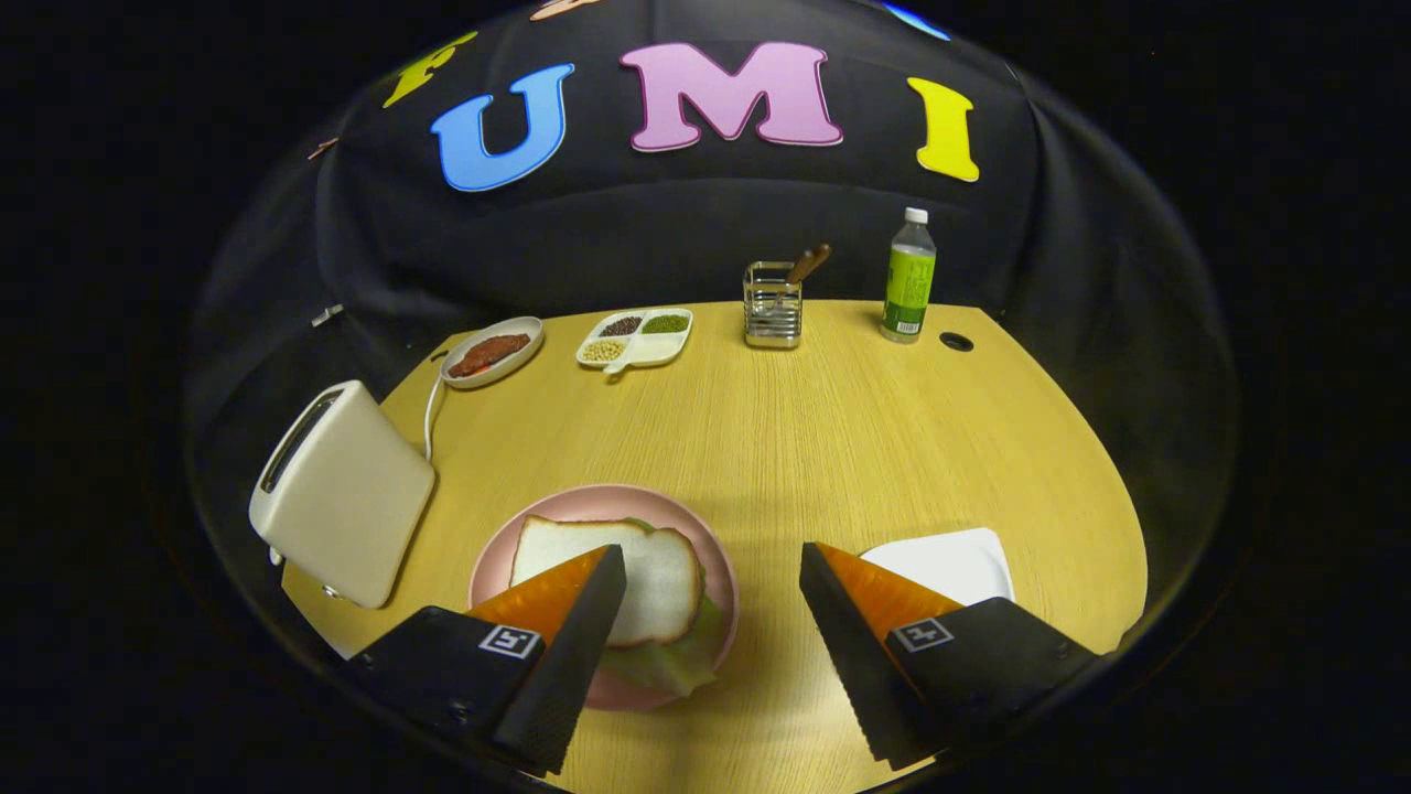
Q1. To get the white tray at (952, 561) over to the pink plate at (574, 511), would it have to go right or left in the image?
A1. left

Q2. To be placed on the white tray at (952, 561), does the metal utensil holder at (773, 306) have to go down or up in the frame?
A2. down

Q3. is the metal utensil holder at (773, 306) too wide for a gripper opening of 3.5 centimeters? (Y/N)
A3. Y

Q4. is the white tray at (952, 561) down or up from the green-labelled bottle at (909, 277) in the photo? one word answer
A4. down

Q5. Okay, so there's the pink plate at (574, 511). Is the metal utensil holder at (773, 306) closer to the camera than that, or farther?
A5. farther

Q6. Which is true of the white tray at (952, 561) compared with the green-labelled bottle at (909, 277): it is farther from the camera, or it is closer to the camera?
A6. closer

